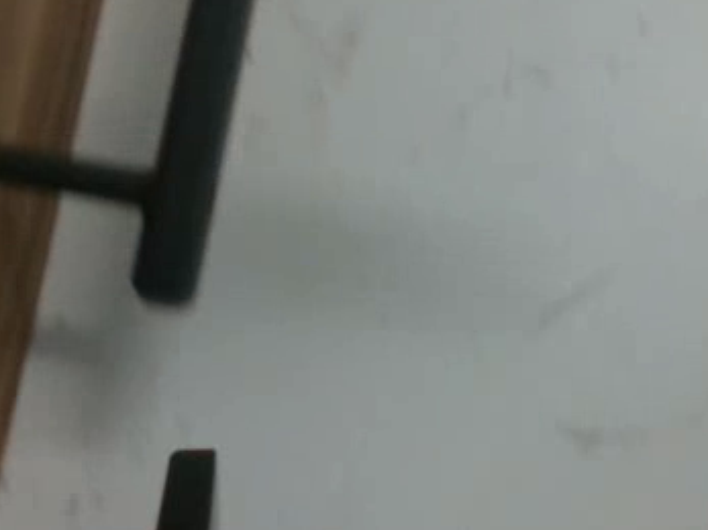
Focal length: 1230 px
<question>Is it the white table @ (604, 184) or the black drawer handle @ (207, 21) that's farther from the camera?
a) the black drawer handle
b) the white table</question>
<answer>b</answer>
